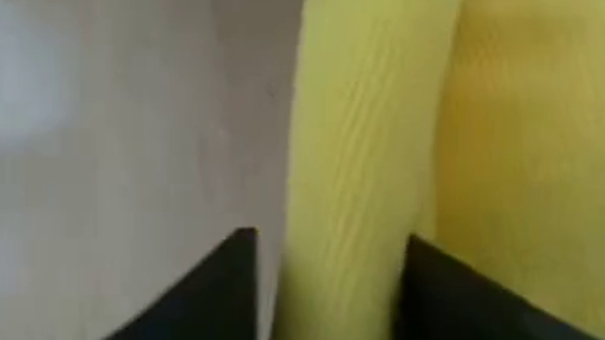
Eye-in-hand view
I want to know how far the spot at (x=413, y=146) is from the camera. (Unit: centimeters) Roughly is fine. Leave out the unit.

10

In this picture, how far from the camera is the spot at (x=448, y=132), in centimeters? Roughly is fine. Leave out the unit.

12

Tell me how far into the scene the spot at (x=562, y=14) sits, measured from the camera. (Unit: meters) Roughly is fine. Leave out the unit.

0.12

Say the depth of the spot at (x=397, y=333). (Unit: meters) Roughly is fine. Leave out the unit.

0.09

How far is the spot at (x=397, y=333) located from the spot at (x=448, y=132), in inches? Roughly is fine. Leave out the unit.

2

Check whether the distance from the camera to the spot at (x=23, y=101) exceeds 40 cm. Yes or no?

No

